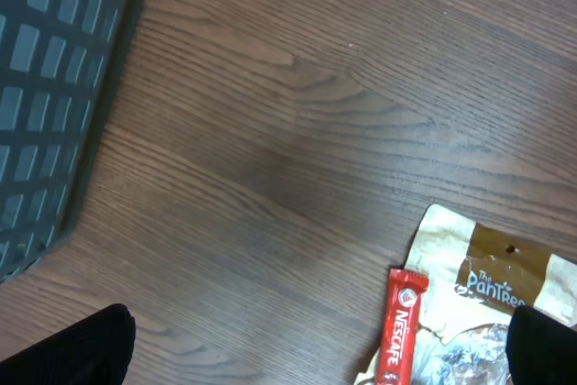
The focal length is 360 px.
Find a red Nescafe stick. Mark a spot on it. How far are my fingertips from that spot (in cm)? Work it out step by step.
Where the fingertips would meet: at (313, 325), depth ≈ 9.5 cm
Red Nescafe stick: at (407, 282), depth ≈ 30.9 cm
Ahead = object depth - fingertip depth = 30.9 - 9.5 = 21.4 cm
Right of the fingertips ≈ 7.9 cm
Down from the fingertips ≈ 3.8 cm
Straight-line distance = √(ahead² + right² + down²) = √(21.4² + 7.9² + 3.8²) = 23.1 cm
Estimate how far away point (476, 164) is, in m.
0.309
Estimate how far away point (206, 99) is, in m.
0.317
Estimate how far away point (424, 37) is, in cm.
29.9
